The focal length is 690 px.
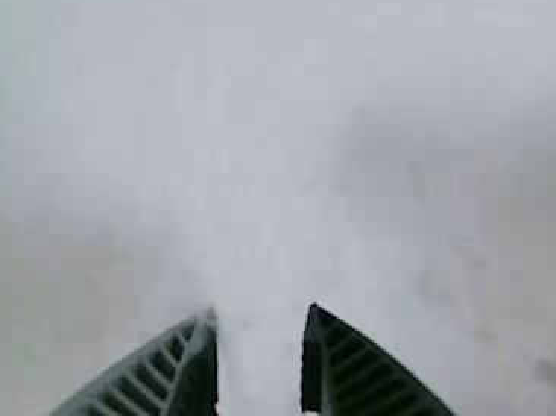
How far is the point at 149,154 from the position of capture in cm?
20.6

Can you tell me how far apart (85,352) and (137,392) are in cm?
9.4

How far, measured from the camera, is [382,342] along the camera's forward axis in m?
0.194

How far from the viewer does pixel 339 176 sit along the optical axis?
8.06 inches

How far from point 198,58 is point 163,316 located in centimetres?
8.0

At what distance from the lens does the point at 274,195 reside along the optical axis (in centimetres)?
20.3

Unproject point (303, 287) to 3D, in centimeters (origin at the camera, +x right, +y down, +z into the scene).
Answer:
(0.7, 2.3, 19.7)

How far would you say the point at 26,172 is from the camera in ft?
0.670

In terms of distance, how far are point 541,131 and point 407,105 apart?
0.039 m

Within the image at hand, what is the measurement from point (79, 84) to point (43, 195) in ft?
0.120

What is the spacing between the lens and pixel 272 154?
206mm

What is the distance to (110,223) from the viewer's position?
201 millimetres

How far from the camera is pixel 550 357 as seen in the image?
0.194 meters

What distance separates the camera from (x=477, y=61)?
8.39 inches

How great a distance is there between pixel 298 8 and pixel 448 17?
4.7 cm

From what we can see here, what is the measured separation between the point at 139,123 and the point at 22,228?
0.046 m

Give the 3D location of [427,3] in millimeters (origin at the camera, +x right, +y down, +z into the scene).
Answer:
(47, -64, 218)

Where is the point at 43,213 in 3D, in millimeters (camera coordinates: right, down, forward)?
(-69, 2, 201)
